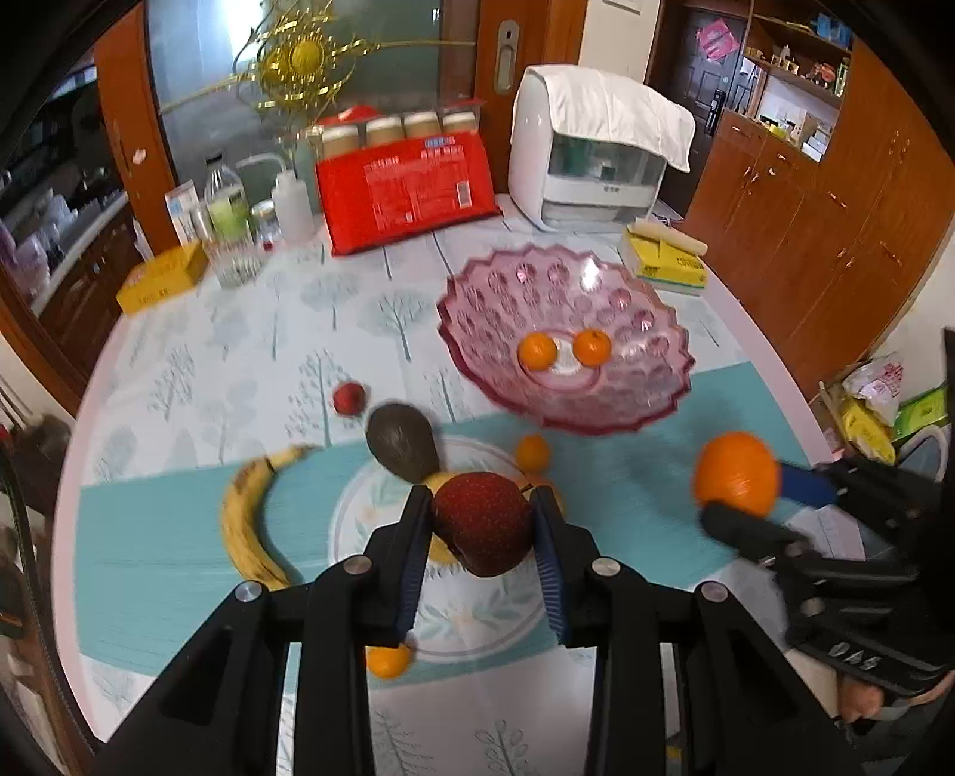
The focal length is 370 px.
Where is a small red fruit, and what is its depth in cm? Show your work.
Location: (348, 399)
Endpoints: (350, 381), (350, 418)
Apparent span = 418 − 381 = 37 px
Actual span ≈ 3.6 cm
Depth = focal length × actual span / apparent span = 370 × 3.6 / 37 = 36.0 cm
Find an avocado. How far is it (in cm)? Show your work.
Location: (401, 442)
Endpoints: (370, 451), (434, 435)
Apparent span = √((434 − 370)² + (451 − 435)²) = 66 px
Actual span ≈ 5.6 cm
Depth = focal length × actual span / apparent span = 370 × 5.6 / 66 = 31.4 cm
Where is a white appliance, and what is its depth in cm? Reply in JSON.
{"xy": [591, 156], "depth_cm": 46.7}
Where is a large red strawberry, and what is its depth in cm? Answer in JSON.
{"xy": [484, 523], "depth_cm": 10.2}
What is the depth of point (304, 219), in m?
0.518
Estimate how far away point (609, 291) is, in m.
0.434
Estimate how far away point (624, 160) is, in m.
0.481
